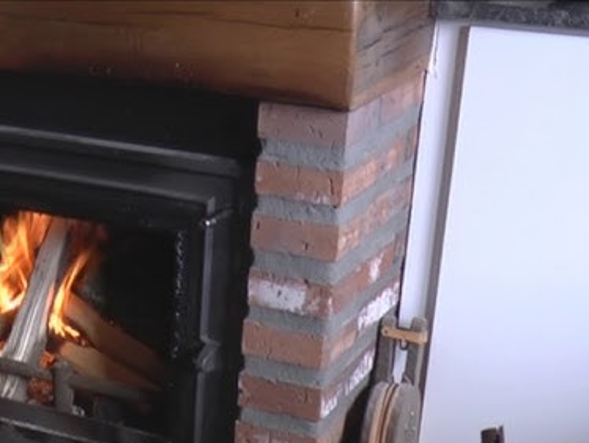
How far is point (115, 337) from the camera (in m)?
3.974
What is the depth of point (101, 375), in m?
3.963
